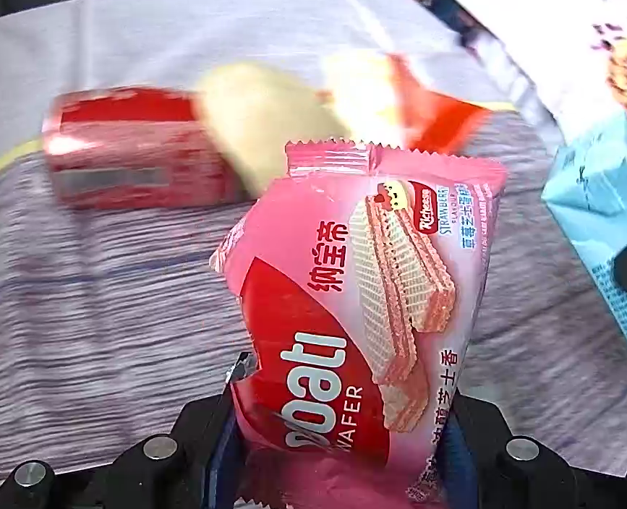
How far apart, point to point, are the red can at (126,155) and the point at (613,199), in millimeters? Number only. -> 193
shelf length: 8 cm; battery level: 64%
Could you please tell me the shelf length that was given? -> It is 8 cm.
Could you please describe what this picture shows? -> A gripper holds a pink and red wafer packet above a grey, wood-patterned surface, with a red can and other blurry items behind it.
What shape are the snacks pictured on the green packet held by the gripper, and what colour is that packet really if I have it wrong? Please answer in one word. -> Pink
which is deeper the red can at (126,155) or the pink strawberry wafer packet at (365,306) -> red can
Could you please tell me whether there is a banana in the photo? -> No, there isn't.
